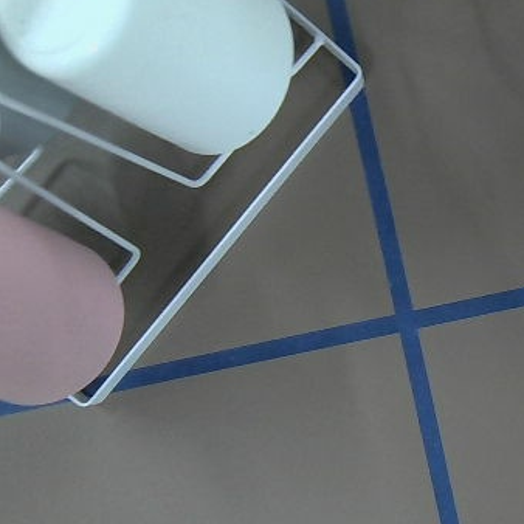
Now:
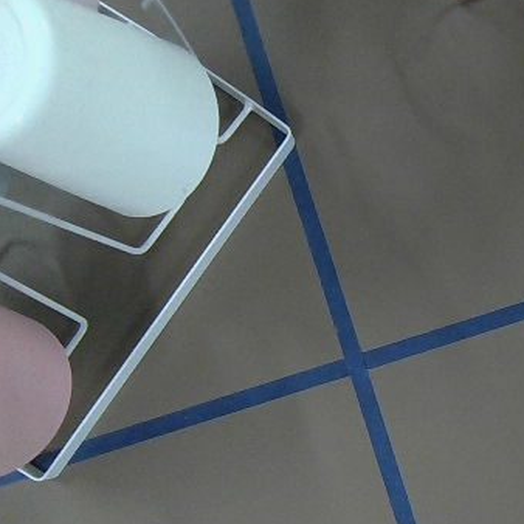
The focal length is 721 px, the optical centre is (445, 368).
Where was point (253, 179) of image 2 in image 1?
[318, 118]
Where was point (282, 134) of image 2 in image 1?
[352, 73]
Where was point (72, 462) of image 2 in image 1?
[116, 390]
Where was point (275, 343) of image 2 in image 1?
[326, 292]
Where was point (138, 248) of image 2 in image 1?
[195, 181]
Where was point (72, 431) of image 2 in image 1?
[119, 360]
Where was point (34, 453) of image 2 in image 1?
[86, 381]
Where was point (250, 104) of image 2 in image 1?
[321, 38]
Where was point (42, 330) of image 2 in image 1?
[94, 257]
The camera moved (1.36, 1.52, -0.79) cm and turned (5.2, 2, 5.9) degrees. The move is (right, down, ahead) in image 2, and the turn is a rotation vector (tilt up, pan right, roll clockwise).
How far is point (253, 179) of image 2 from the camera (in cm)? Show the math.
In image 1: (318, 118)
Lens distortion: small
Corrected for the turn = (318, 118) rotated by (-5.2, -2, -5.9) degrees = (274, 203)
Disparity in y = 203 - 179 = 24 px
Pixels from centre = 203 - 368 = -165 px
Depth = (focal length * move down - pixels from centre * move ahead) / disparity = (721 * 1.52 - (-165) * (-0.79)) / 24 = (1095.92 - 130.35) / 24 = 965.57 / 24 = 40.2 cm
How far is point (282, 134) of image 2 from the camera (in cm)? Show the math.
In image 1: (352, 73)
Lens distortion: small
Corrected for the turn = (352, 73) rotated by (-5.2, -2, -5.9) degrees = (304, 157)
Disparity in y = 157 - 134 = 23 px
Pixels from centre = 157 - 368 = -211 px
Depth = (focal length * move down - pixels from centre * move ahead) / disparity = (721 * 1.52 - (-211) * (-0.79)) / 23 = (1095.92 - 166.69) / 23 = 929.23 / 23 = 40.4 cm
